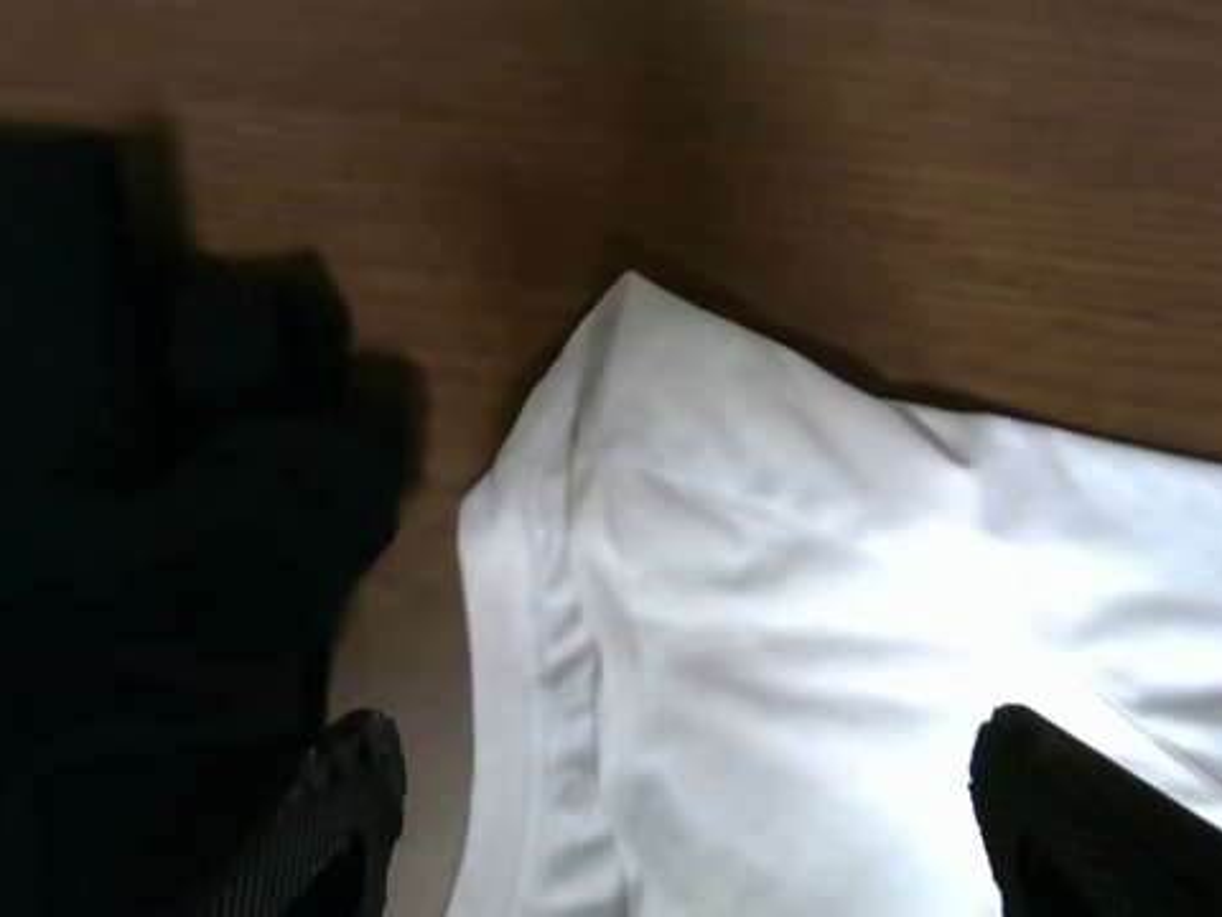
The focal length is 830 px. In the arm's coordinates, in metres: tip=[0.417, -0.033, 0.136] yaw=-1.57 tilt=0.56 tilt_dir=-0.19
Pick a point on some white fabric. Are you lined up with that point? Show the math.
White fabric: pixel (795, 569)
Going straight down, the gripper lands at: (626, 625)
Offset right in the picture ≈ 0.048 m
Offset up in the picture ≈ 0.016 m
Picture right, in the arm's axes = (cos(yaw), sin(yaw)) = (cos(-1.57), sin(-1.57)) = (0.001, -1.000)
Picture up, in the arm's axes = (-sin(yaw), cos(yaw)) = (1.000, 0.001)
Move = offset right · picture right + offset up · picture up = 0.048 · (0.001, -1.000) + 0.016 · (1.000, 0.001) = (0.016, -0.048) m
Goal = tip + move = (0.417, -0.033) + (0.016, -0.048) = (0.433, -0.081) m
Distance to move = √(0.016² + (-0.048)²) = 0.051 m
Lined up (within 0.02 m)? 0.051 ≥ 0.02, so no
